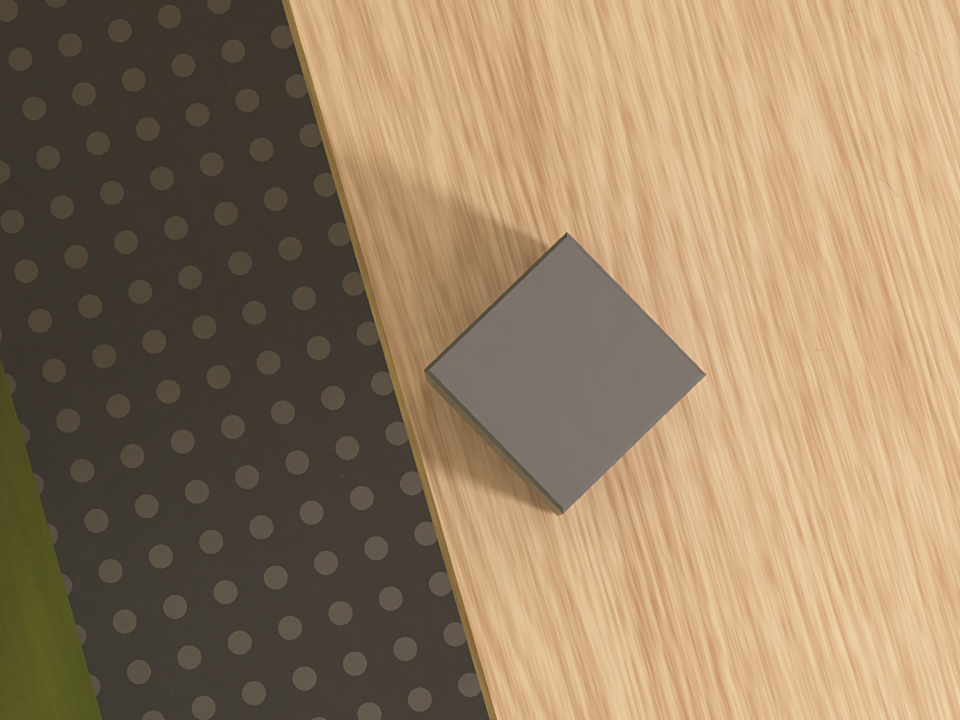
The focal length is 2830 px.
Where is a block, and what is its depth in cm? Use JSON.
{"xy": [563, 374], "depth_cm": 72.1}
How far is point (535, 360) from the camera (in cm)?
72.1
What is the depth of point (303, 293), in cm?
149.5
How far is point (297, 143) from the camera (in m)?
1.50
